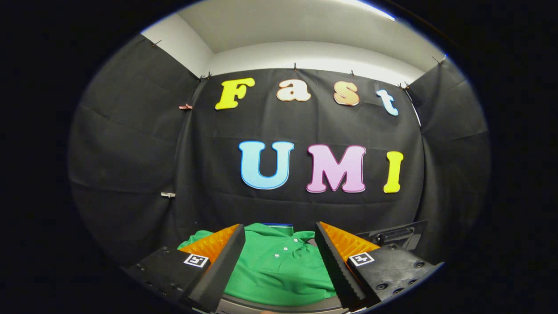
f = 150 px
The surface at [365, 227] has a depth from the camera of 29.0 inches.
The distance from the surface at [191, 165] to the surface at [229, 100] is 26.9 inches.
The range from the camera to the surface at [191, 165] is 41.2 inches.
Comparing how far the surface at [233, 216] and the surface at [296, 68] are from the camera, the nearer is the surface at [233, 216].
